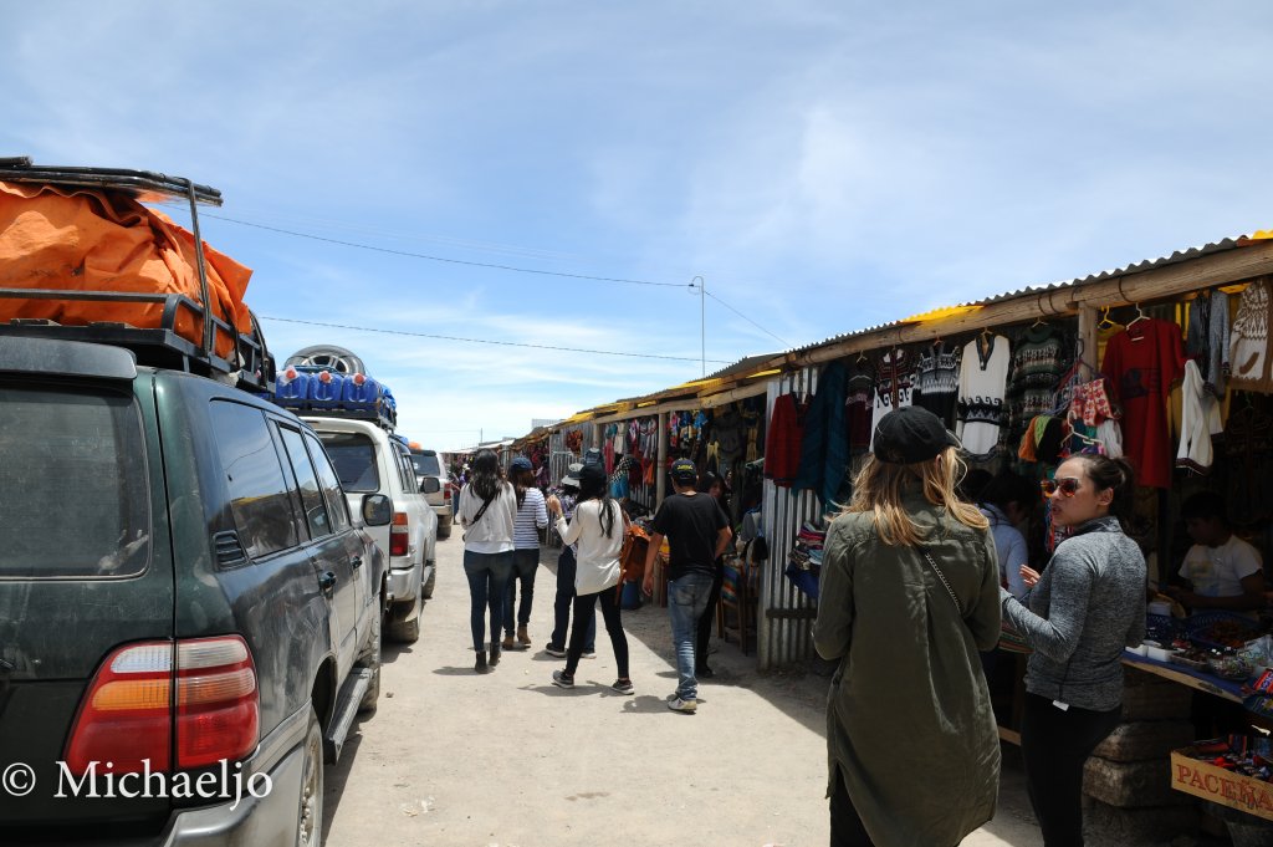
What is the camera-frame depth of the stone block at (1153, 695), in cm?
458.4
